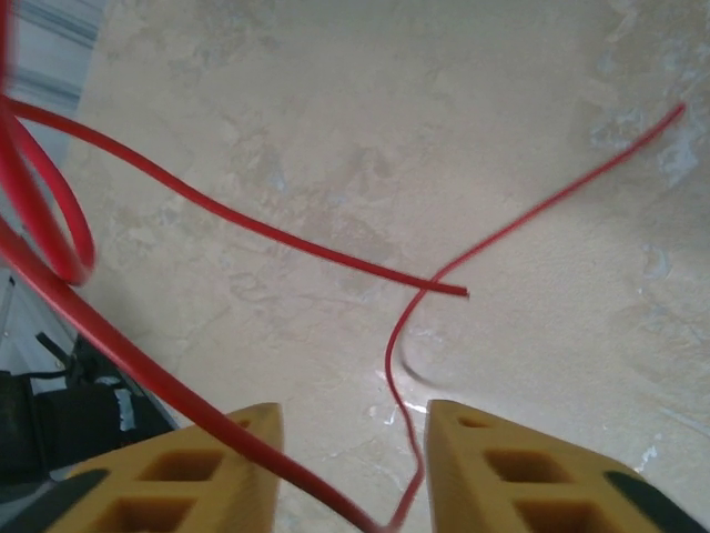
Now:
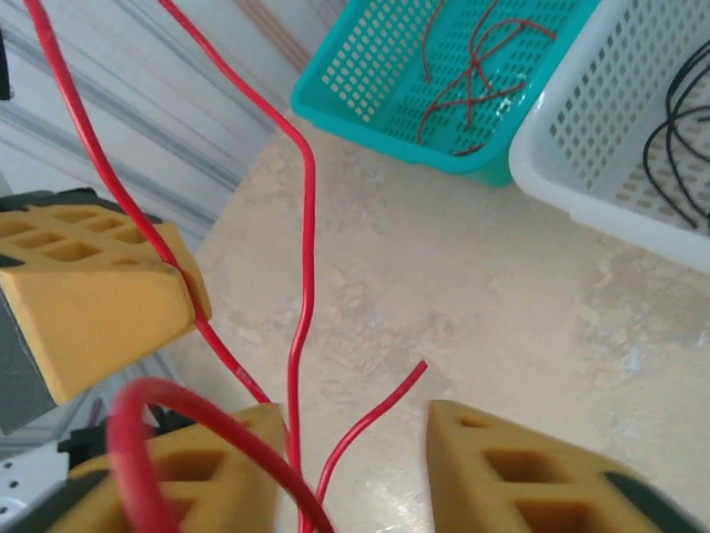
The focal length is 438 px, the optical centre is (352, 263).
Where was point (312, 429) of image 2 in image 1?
[229, 340]
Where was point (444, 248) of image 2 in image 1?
[362, 45]
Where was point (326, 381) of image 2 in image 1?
[236, 276]
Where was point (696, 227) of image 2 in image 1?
out of view
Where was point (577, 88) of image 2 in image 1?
out of view
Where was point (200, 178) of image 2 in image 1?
[44, 38]
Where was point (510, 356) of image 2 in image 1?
[476, 190]
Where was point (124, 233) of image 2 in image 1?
moved
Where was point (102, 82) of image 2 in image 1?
out of view
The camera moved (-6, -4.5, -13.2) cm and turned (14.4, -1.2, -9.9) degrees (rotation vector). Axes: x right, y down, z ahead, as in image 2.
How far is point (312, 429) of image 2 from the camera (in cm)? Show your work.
Match in image 1: (229, 340)
Lens distortion: small
Corrected for the turn = (229, 340) rotated by (-14.4, 1.2, 9.9) degrees = (208, 436)
Disparity in x = 208 - 312 = -104 px
Pixels from centre = 208 - 352 = -144 px
Depth = (focal length · move right - pixels from centre · move ahead) / disparity = (438 · (-6) - (-144) · (-13.2)) / (-104) = (-2628 - 1900.8) / (-104) = -4528.8 / (-104) = 43.5 cm
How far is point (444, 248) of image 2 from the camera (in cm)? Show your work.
Match in image 1: (362, 45)
Lens distortion: small
Corrected for the turn = (362, 45) rotated by (-14.4, 1.2, 9.9) degrees = (395, 174)
Disparity in y = 174 - 248 = -74 px
Pixels from centre = 174 - 263 = -89 px
Depth = (focal length · move down - pixels from centre · move ahead) / disparity = (438 · (-4.5) - (-89) · (-13.2)) / (-74) = (-1971 - 1174.8) / (-74) = -3145.8 / (-74) = 42.5 cm
